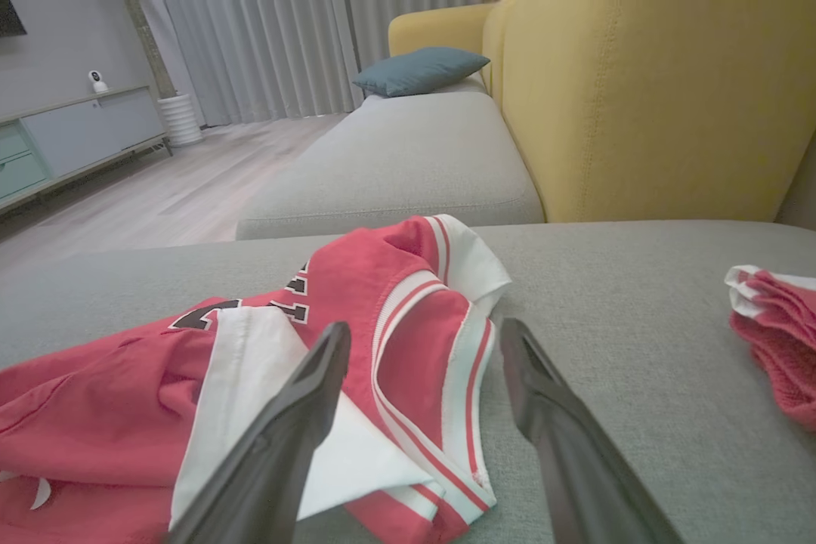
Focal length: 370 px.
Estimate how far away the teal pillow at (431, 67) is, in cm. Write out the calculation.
True span ≈ 52.2 cm
Edge pixels: (362, 88), (479, 54)
Span in the image = √((479 − 362)² + (88 − 54)²) = 122 px
Distance from the camera = focal length × true span / span in the image = 370 × 52.2 / 122 = 158.3 cm
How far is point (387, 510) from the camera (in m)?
0.167
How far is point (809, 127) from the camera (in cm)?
43.7
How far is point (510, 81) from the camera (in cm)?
110.1
